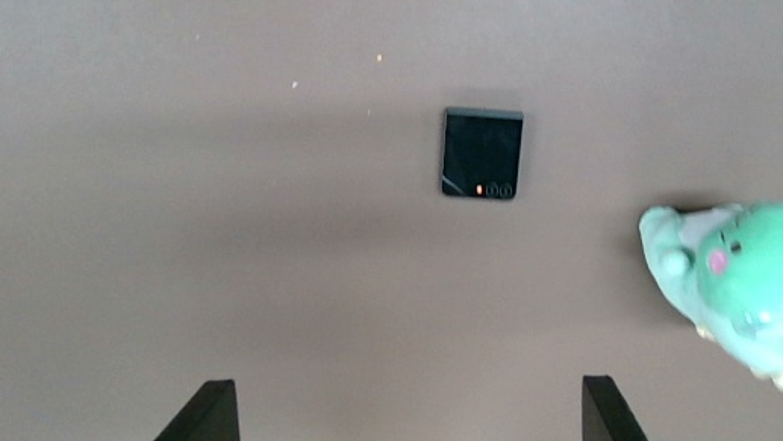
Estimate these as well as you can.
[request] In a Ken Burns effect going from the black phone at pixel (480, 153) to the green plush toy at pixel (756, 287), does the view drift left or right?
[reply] right
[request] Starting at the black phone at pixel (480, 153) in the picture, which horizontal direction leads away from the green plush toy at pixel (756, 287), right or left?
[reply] left
